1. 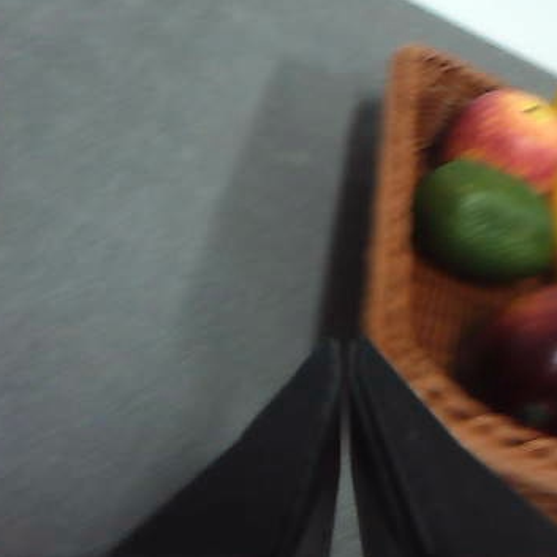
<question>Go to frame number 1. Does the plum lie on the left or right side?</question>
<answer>right</answer>
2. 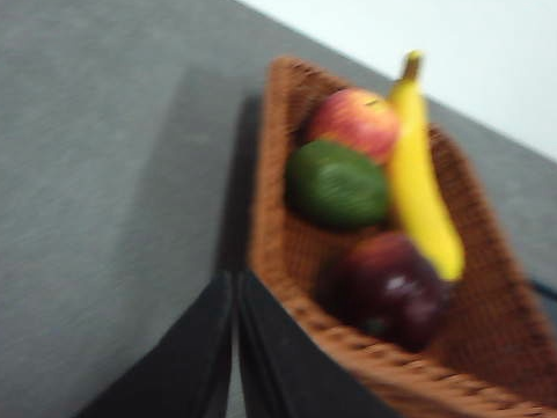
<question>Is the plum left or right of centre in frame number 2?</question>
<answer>right</answer>
